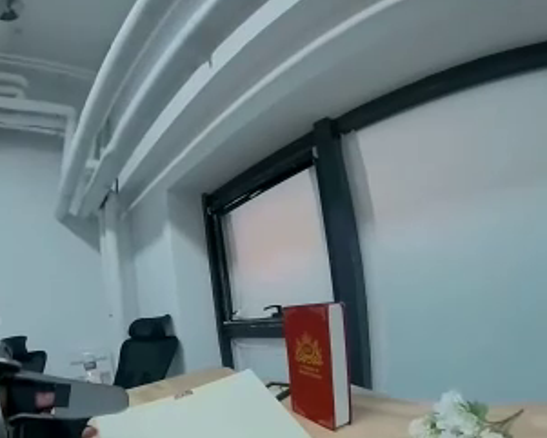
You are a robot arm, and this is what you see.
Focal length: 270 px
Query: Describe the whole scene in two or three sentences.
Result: This is a tilted view of a room with pale walls, white overhead pipes and a large dark-framed window. On a wooden table stand a red hardcover book with a gold emblem, a pale flat sheet-like item and some white flowers. A black office chair is in the background, and part of a dark gripper shows at the lower left.
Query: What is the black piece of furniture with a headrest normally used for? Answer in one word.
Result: Sitting
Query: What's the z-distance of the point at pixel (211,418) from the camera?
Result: 13.8 inches
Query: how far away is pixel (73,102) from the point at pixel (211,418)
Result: 107.5 inches
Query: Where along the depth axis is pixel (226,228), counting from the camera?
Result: 69.1 inches
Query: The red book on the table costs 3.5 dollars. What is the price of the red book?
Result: 3.5 dollars
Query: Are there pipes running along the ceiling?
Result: Yes, there are.
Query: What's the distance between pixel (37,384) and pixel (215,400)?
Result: 13.4 inches
